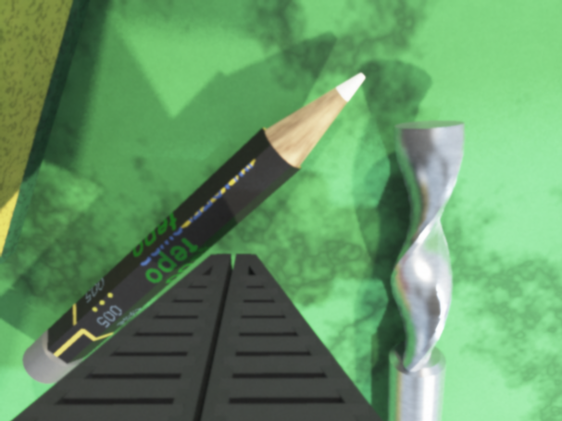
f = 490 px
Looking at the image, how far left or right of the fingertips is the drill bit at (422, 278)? right by 4 centimeters
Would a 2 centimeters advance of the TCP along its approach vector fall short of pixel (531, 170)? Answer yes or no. no
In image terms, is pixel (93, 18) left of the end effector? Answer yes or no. yes
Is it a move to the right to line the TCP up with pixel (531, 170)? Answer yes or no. yes
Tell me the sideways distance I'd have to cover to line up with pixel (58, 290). left by 4 centimeters
